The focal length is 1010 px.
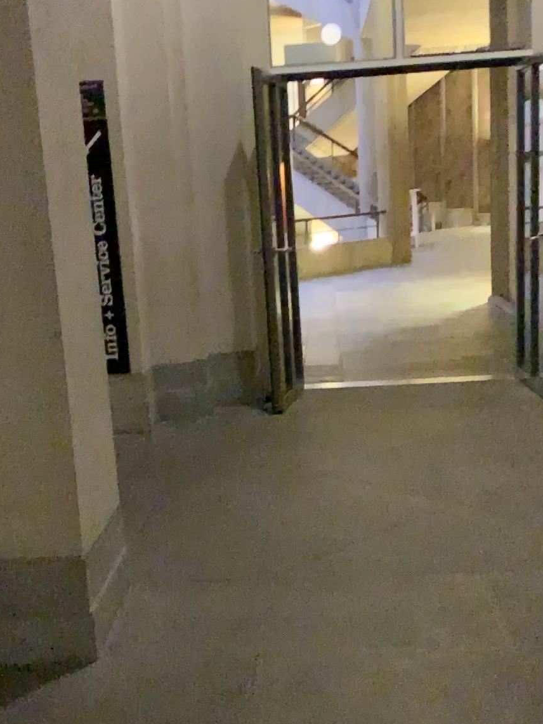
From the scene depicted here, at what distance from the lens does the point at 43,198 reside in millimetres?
3047

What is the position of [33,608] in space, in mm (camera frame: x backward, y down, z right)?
(-3188, 780, -754)

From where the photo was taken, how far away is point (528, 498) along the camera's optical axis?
445cm

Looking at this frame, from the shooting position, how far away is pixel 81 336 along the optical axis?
10.6ft

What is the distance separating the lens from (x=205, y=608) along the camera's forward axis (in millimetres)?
3543

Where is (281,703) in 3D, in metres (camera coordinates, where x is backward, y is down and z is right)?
(-2.83, 0.96, 0.03)

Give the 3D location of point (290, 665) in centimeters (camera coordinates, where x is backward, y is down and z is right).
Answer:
(-307, 93, 6)

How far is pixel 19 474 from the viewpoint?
313 cm

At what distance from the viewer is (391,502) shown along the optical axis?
14.9ft

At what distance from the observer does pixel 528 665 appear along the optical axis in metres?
2.96

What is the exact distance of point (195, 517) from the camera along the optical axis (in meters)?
4.51

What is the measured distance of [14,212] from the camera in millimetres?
2997
